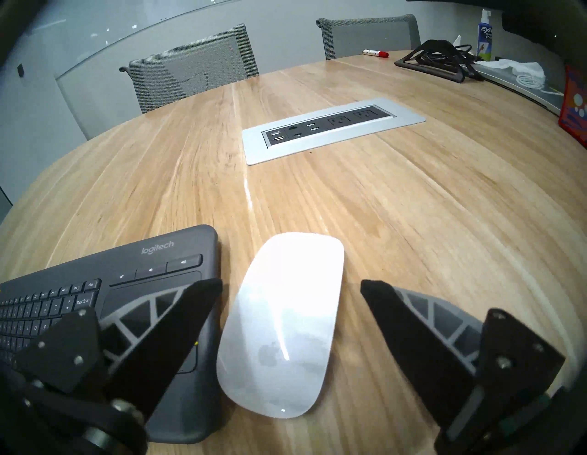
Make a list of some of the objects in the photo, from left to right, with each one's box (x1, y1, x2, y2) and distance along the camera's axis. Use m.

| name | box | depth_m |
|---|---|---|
| black keyboard | [0, 225, 220, 444] | 0.156 |
| gray mesh chair | [119, 24, 258, 114] | 0.717 |
| white computer mouse | [217, 232, 344, 418] | 0.106 |
| power outlet panel | [263, 105, 395, 147] | 0.312 |
| gray mesh chair | [316, 14, 421, 60] | 0.751 |

